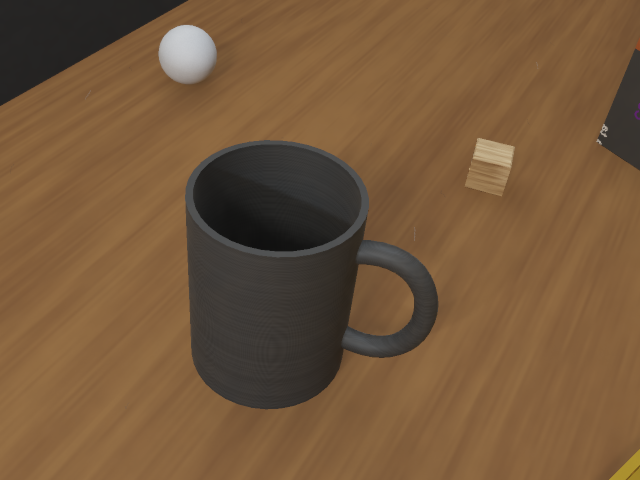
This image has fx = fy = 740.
Q: Depth reading at the cube at (490, 167)? Use centimetres. Just the number.
A: 45.0
Q: the depth at the ball at (187, 54)? Use centimetres. Just the number.
A: 49.5
Q: For this image, determine the depth of the mug at (285, 299). Use centimetres. Just the number.
A: 28.4
Q: Along the viewing direction, how far away is the surface at (241, 264)? Use centimetres. Just the number.
A: 27.3
Q: Estimate depth: the surface at (338, 169). Use centimetres. Just the number.
A: 31.4
